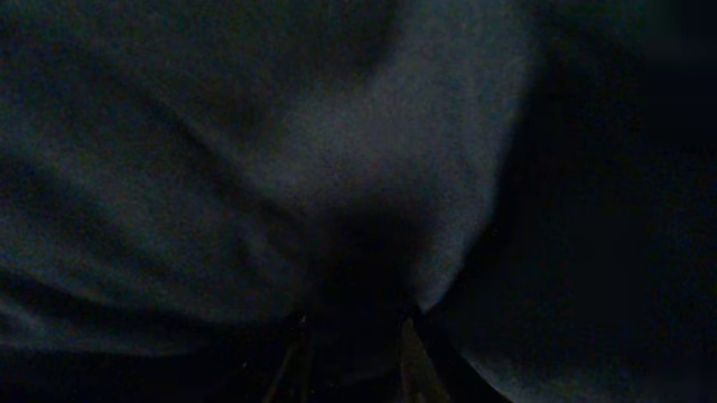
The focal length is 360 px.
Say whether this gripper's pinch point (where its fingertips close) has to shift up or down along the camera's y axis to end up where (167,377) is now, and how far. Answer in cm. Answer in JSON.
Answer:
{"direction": "down", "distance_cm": 2.0}

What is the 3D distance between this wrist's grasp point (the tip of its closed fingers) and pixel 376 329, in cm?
1.6

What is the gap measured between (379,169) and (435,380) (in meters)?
0.058

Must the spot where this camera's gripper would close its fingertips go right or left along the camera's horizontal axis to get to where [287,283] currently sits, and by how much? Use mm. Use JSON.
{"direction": "left", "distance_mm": 20}

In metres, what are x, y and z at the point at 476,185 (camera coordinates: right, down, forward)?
(0.036, -0.004, 0.108)

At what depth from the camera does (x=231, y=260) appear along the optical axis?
10.9 cm

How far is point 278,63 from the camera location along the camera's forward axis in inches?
3.84

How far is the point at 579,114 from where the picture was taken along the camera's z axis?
10.1 centimetres

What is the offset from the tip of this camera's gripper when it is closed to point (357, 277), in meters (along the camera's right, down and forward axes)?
(0.001, -0.012, 0.014)

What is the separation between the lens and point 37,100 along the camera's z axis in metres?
0.095

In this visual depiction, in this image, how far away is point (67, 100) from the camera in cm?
9.7

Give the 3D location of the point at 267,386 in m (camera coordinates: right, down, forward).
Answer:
(-0.015, 0.032, 0.062)

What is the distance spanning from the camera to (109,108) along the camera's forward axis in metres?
0.099

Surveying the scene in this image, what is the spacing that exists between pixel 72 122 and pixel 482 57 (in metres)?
0.113

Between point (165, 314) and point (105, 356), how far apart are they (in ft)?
0.084

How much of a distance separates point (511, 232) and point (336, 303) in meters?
0.057

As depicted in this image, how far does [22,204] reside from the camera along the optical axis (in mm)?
102

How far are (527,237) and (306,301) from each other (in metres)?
0.069

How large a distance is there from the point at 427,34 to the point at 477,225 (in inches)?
2.21

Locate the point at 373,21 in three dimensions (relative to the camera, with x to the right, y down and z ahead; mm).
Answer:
(5, -45, 92)

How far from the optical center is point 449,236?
11.0 centimetres

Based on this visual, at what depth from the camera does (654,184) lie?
10.1 centimetres
